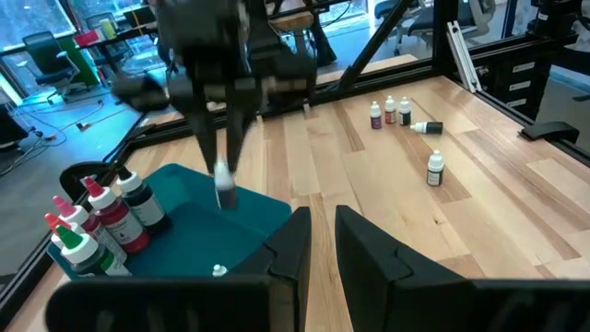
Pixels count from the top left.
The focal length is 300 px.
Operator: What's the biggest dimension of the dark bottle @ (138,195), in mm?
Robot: 102mm
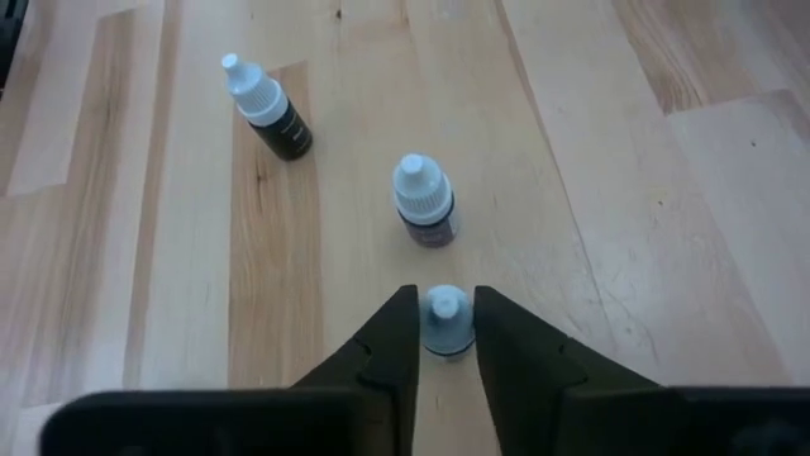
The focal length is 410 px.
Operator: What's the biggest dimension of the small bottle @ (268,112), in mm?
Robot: 48mm
